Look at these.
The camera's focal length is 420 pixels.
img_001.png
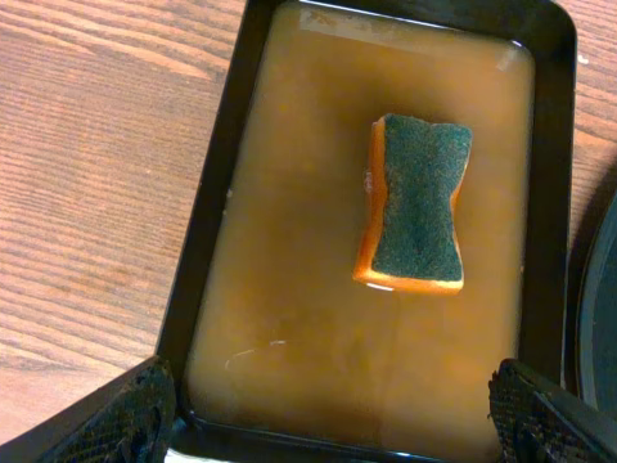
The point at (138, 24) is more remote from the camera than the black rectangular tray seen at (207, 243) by 1.6 inches.
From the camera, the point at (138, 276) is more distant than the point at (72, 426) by 6.6 inches.
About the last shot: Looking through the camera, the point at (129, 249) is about 9.3 inches away.
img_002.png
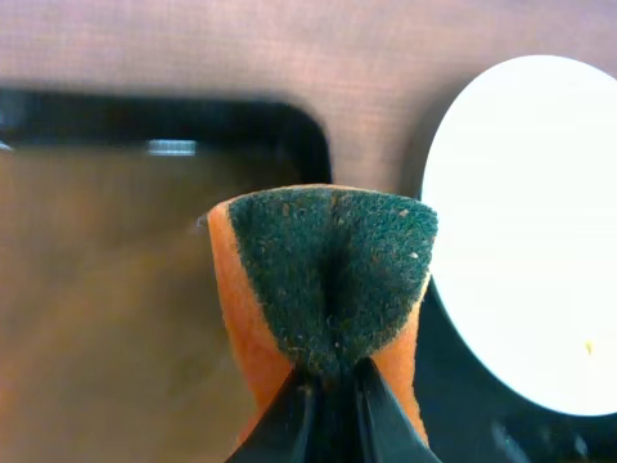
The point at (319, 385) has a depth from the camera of 3.2 inches.
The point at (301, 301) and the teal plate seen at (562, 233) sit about 8.1 inches from each other.
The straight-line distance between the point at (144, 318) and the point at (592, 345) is 9.1 inches.
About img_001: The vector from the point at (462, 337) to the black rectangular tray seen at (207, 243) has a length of 5.9 inches.
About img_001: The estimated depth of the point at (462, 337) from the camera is 8.9 inches.
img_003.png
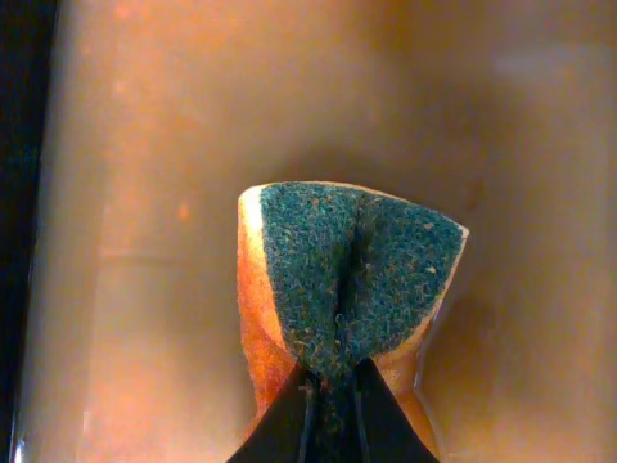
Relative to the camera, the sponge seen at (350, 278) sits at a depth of 3.6 inches.
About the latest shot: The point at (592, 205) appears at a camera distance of 4.2 inches.
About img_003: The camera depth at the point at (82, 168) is 5.4 inches.
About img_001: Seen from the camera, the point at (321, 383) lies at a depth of 8.7 inches.
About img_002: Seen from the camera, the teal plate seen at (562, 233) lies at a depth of 9.1 inches.
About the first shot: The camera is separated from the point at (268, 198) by 9.5 inches.
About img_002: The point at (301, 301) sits 3.5 inches from the camera.
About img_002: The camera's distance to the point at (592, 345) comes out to 8.6 inches.
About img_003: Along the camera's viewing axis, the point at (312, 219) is 3.7 inches out.
